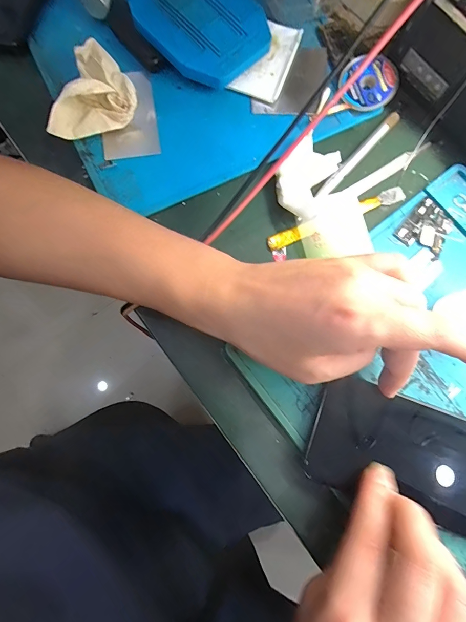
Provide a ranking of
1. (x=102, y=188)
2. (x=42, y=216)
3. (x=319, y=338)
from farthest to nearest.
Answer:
1. (x=102, y=188)
2. (x=42, y=216)
3. (x=319, y=338)

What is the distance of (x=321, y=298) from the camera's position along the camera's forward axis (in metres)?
0.17

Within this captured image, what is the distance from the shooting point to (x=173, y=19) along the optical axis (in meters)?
0.26

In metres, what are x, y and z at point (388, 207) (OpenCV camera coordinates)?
(0.127, -0.084, 0.266)

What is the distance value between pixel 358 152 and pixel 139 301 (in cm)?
21.1

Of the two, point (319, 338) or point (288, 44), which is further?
point (288, 44)

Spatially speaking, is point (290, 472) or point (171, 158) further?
point (171, 158)

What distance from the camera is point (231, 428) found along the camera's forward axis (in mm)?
233

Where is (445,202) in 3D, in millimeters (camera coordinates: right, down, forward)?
(171, -88, 264)

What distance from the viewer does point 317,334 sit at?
0.17 metres

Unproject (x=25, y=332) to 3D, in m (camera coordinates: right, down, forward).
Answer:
(-0.621, 0.065, 0.982)

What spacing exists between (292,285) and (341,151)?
6.13 inches

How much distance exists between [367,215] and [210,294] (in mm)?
153

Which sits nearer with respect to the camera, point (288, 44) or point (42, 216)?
point (42, 216)

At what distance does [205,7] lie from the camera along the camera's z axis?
265 mm

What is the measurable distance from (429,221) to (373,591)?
0.25 m

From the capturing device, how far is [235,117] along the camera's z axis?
0.28 metres

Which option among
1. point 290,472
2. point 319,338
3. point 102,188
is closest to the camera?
point 319,338

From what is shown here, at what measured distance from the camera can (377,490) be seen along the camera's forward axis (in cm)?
19.9

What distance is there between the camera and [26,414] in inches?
37.85

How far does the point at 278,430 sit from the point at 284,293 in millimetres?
107

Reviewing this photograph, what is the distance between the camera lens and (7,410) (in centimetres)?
95.2
